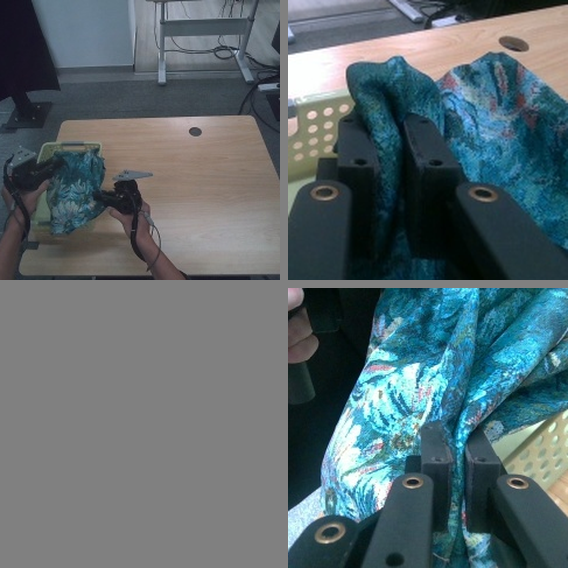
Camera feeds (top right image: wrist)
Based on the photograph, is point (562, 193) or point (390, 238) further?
point (562, 193)

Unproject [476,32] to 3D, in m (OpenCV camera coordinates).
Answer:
(0.079, -0.185, 0.602)

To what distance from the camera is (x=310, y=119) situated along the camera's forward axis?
283mm

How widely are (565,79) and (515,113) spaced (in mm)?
405

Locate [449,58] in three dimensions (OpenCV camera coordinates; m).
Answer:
(0.030, -0.123, 0.525)

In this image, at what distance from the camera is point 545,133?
16.9cm

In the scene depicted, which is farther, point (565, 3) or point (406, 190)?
point (565, 3)

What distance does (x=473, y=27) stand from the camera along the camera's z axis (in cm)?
61.3

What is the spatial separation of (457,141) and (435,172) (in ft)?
0.235

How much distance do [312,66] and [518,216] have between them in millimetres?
427

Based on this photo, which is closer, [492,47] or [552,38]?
[492,47]

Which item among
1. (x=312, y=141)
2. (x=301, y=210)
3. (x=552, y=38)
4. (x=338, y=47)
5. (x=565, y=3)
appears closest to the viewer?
(x=301, y=210)

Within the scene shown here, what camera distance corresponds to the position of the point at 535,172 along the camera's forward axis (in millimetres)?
160

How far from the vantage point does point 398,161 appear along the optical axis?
0.309 feet

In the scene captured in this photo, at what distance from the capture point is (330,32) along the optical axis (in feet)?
5.603

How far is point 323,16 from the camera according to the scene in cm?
180.5

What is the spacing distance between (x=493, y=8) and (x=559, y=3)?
0.282 meters

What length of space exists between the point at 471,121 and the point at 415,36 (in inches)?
16.76

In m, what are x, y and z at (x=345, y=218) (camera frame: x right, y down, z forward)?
(-0.016, 0.015, 0.063)

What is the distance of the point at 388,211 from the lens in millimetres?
90

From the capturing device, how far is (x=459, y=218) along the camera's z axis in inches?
2.88

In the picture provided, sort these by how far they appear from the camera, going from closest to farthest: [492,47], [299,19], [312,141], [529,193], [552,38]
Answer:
[529,193] → [312,141] → [492,47] → [552,38] → [299,19]

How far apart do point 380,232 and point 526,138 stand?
0.102 metres
